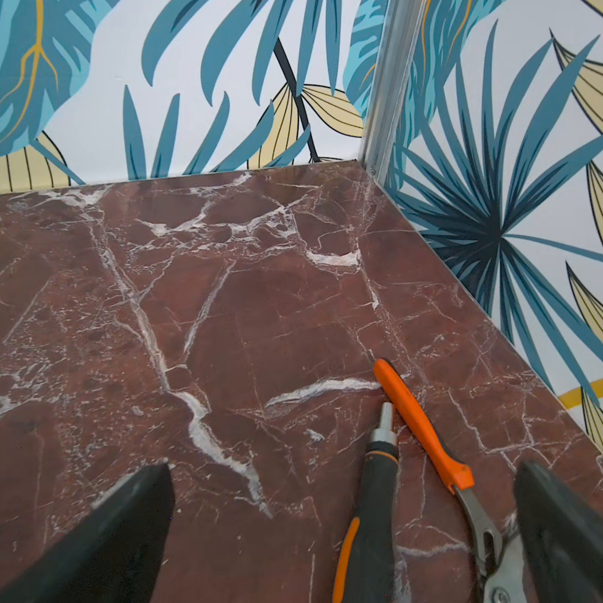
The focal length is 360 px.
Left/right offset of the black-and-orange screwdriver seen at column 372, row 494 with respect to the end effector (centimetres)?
2.0cm to the right.

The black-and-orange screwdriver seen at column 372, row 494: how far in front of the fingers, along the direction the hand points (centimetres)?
9.1cm.

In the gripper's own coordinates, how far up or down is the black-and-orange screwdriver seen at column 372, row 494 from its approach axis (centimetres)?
13.9cm down.

